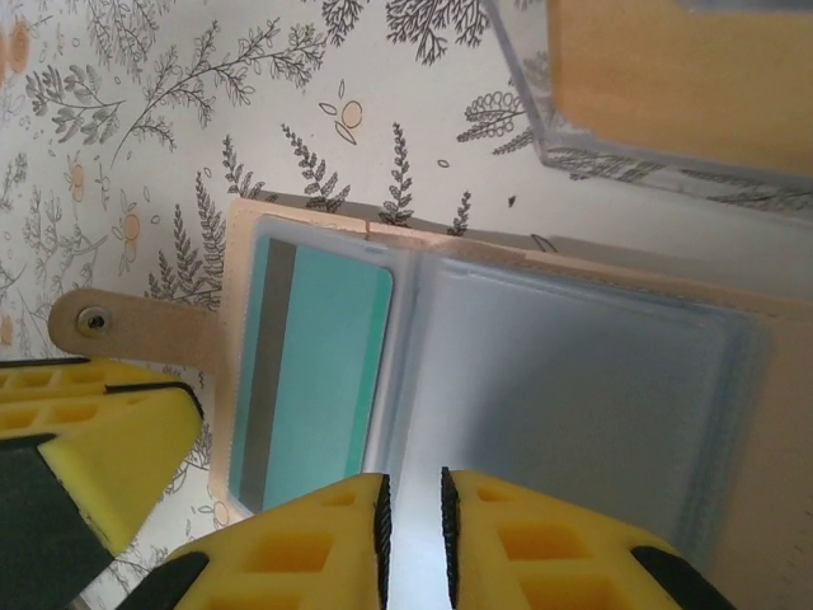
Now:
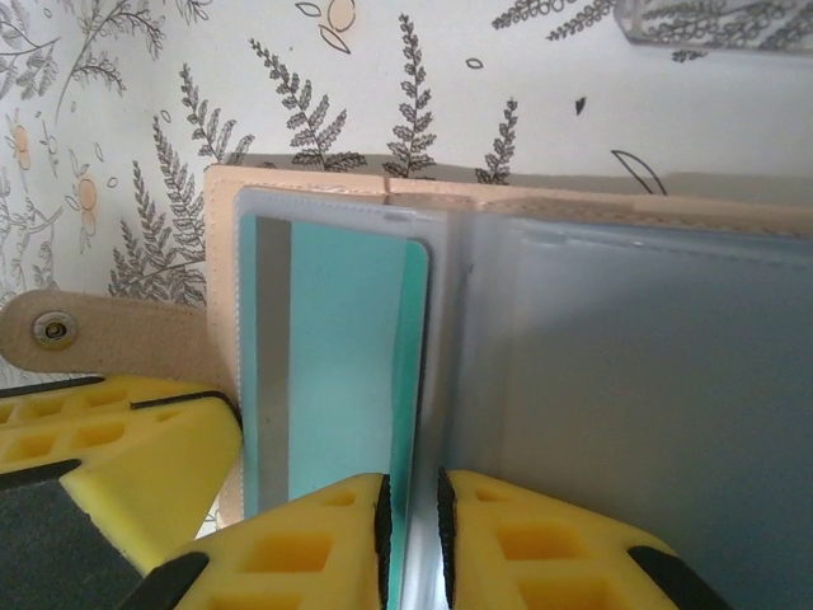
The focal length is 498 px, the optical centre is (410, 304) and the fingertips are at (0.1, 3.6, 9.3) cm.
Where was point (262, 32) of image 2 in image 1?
[291, 120]
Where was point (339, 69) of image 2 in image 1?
[347, 155]
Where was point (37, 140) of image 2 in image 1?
[92, 178]
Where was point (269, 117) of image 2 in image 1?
[291, 183]
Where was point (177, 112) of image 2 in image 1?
[217, 170]
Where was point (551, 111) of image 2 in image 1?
[493, 202]
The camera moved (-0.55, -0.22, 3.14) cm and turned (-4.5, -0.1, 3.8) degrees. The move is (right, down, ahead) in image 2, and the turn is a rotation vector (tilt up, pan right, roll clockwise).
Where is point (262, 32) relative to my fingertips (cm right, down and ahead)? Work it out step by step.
In image 1: (291, 120)
Lens distortion: small
Without the rotation = (291, 120) rotated by (4.5, 0.1, -3.8) degrees = (274, 83)
Shift in y = 83 − 32 = 51 px
Pixels from centre = 83 − 304 = -221 px
Depth = (focal length × move down − pixels from centre × move ahead) ÷ shift = (498 × (-0.22) − (-221) × 3.14) ÷ 51 = (-109.56 − (-693.94)) ÷ 51 = 584.38 ÷ 51 = 11.5 cm
Right of the camera = (x − centre x) × depth ÷ focal length = (262 − 410) × 11.5 ÷ 498 = -3.4 cm
Down from the camera = (y − centre y) × depth ÷ focal length = (32 − 304) × 11.5 ÷ 498 = -6.3 cm
From the fingertips = (right, down, depth) − fingertips = (-3.4, -6.3, 11.5) − (0.1, 3.6, 9.3) = (-3.5, -9.9, 2.2) cm
If I closed now, would that point be between the fingertips? no
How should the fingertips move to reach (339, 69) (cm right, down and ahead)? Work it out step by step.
In image 1: (347, 155)
Lens distortion: small
Without the rotation = (347, 155) rotated by (4.5, 0.1, -3.8) degrees = (335, 116)
Shift in y = 116 − 69 = 47 px
Pixels from centre = 116 − 304 = -188 px
Depth = (focal length × move down − pixels from centre × move ahead) ÷ shift = (498 × (-0.22) − (-188) × 3.14) ÷ 47 = (-109.56 − (-590.32)) ÷ 47 = 480.76 ÷ 47 = 10.2 cm
Right of the camera = (x − centre x) × depth ÷ focal length = (339 − 410) × 10.2 ÷ 498 = -1.5 cm
Down from the camera = (y − centre y) × depth ÷ focal length = (69 − 304) × 10.2 ÷ 498 = -4.8 cm
From the fingertips = (right, down, depth) − fingertips = (-1.5, -4.8, 10.2) − (0.1, 3.6, 9.3) = (-1.6, -8.4, 0.9) cm
If I closed now, would that point be between the fingertips? no
